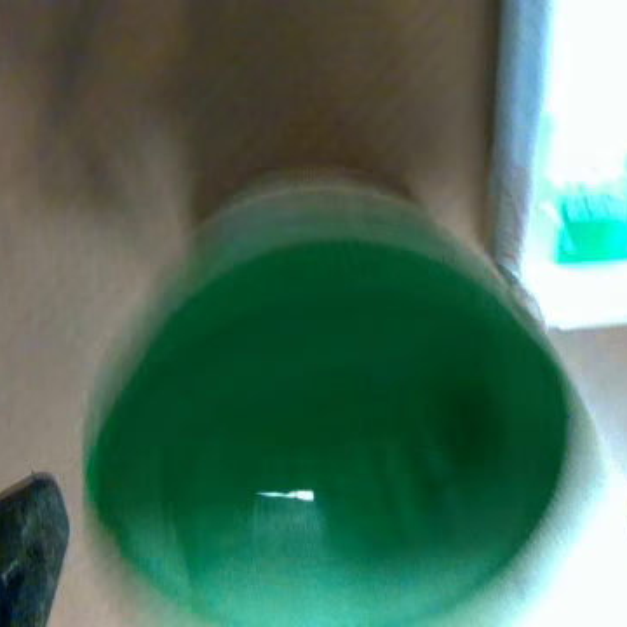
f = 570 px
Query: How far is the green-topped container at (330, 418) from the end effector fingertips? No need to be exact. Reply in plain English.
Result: The green-topped container at (330, 418) lies roughly 3 centimeters from the fingertips.
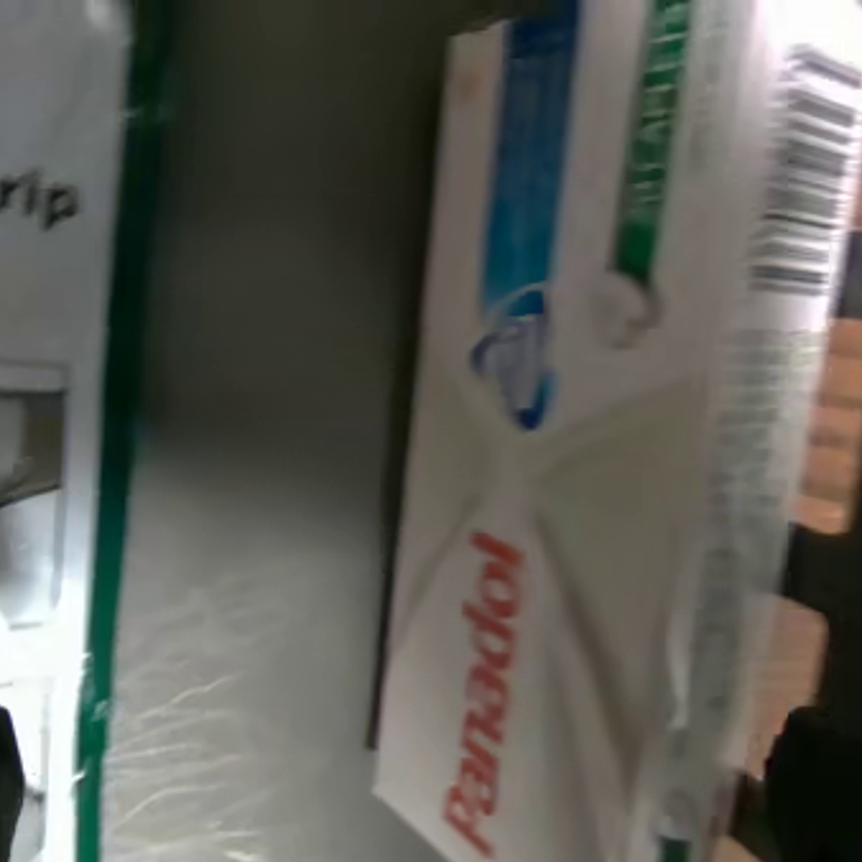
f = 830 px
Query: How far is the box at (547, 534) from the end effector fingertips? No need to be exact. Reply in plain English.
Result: The box at (547, 534) lies roughly 4 centimeters from the fingertips.
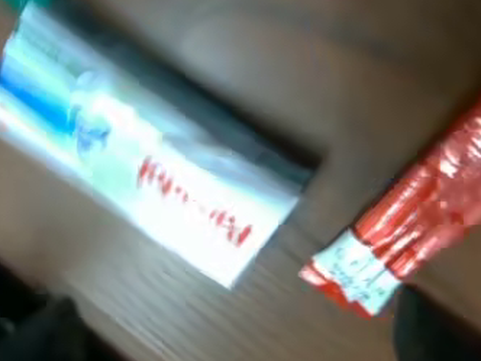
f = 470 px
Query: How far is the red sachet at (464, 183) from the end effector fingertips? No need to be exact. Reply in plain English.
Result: The red sachet at (464, 183) lies roughly 10 centimeters from the fingertips.
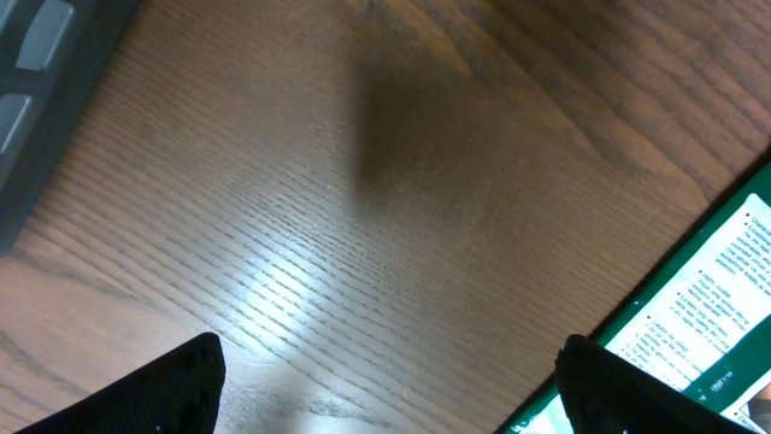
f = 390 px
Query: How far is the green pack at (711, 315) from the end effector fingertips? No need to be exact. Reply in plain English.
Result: The green pack at (711, 315) lies roughly 19 centimeters from the fingertips.
